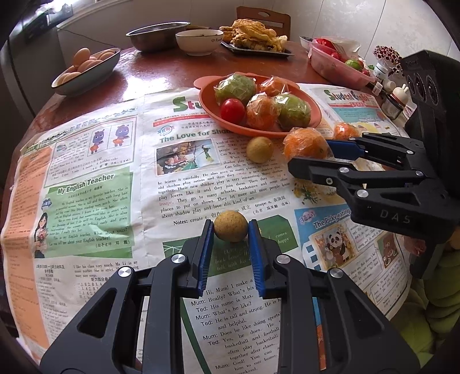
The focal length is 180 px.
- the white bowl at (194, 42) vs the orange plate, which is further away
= white bowl
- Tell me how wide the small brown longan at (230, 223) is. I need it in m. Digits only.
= 0.023
